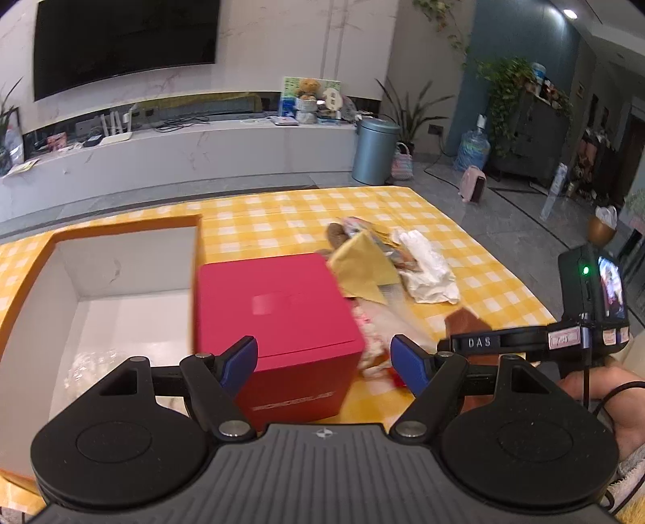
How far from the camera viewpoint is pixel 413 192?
733 millimetres

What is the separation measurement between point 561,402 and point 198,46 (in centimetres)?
182.3

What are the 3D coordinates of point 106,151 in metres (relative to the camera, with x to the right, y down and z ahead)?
(-1.160, -0.628, 1.210)

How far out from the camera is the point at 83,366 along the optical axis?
0.24m

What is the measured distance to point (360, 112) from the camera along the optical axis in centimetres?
180.9

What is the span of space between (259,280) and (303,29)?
185.1 cm

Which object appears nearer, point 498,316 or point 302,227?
point 498,316

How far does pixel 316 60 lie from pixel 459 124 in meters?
1.37

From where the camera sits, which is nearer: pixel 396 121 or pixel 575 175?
pixel 396 121

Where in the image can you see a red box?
[278, 322]

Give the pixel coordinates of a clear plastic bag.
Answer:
(86, 369)

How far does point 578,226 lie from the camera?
2.00 metres

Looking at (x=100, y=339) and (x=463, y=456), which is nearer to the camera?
(x=463, y=456)

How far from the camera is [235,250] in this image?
17.76 inches

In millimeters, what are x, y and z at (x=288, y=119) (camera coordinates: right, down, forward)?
(-213, -898, 1657)

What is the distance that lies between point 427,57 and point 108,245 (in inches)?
92.70

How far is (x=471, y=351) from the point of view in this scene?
0.21 meters

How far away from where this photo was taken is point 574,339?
0.14 m

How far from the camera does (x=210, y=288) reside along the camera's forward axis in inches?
8.98
